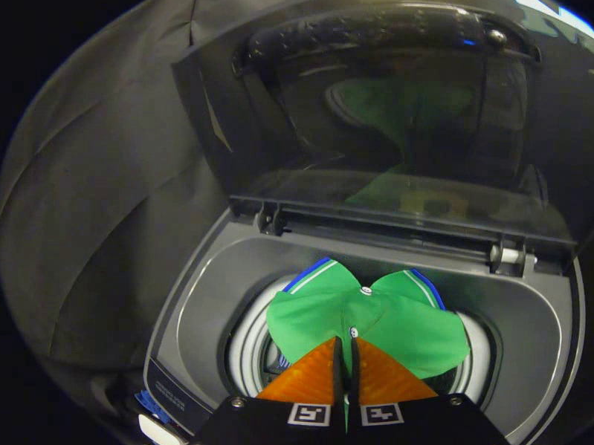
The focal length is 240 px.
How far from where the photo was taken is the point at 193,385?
6.01 inches

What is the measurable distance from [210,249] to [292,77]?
8.38 inches

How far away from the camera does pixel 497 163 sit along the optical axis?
12.1 centimetres

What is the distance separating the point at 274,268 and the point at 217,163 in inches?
5.86

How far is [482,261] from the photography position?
0.498ft

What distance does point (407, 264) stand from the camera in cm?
17.8

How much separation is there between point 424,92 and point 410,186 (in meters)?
0.088

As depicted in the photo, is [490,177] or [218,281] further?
[218,281]

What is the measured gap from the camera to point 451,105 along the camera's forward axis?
0.364 feet

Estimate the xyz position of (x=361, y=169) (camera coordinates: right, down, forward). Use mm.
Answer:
(51, -50, 188)

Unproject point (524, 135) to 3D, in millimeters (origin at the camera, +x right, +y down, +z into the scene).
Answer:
(138, -71, 94)

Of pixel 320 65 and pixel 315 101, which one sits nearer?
pixel 320 65

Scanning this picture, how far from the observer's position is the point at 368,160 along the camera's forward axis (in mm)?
178

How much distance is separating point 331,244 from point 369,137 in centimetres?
11.2

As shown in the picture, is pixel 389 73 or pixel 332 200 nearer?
pixel 389 73

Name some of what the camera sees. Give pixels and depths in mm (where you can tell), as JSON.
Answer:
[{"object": "washing machine", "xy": [542, 348]}, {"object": "garment", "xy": [382, 319]}, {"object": "lid", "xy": [389, 125], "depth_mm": 146}]

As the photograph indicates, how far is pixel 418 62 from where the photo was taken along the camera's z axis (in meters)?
0.099

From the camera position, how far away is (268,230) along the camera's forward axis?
25.7 centimetres
